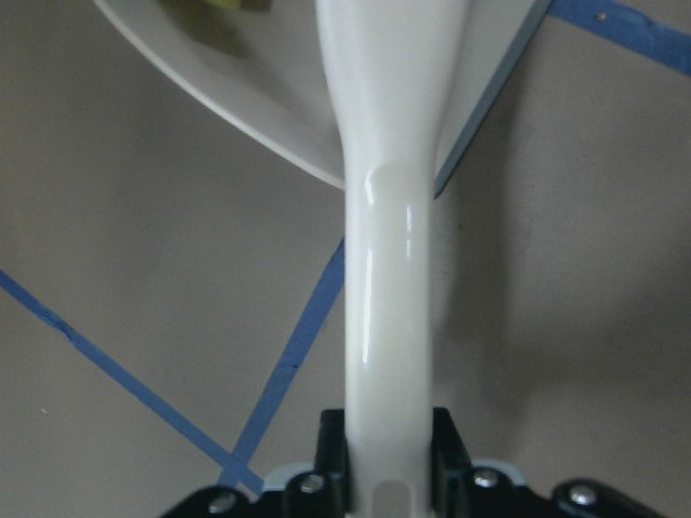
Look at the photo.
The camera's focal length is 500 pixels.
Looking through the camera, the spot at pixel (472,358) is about 18.8 centimetres away.
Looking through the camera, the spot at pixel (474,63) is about 16.7 centimetres away.
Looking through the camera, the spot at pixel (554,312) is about 17.4 centimetres away.
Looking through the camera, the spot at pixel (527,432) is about 18.6 centimetres away.
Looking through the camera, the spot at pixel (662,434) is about 16.9 centimetres away.
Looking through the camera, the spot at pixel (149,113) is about 22.2 centimetres away.
